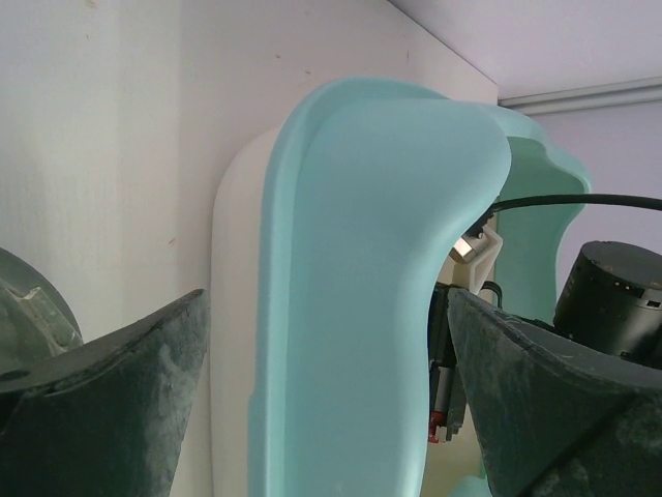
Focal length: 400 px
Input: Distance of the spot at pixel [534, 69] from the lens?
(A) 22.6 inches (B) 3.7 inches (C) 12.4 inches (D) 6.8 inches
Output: (A) 22.6 inches
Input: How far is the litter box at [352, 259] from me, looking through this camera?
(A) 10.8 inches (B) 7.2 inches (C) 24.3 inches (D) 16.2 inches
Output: (B) 7.2 inches
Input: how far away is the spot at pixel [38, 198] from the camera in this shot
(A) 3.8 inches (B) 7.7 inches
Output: (B) 7.7 inches
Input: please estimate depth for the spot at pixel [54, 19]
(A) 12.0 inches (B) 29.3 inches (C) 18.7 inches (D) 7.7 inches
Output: (D) 7.7 inches
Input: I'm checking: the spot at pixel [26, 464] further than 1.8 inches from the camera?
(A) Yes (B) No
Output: (A) Yes
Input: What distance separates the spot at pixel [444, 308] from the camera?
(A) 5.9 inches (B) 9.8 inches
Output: (B) 9.8 inches
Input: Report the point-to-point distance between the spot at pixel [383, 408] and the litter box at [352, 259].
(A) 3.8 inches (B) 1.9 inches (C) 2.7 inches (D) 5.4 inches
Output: (C) 2.7 inches
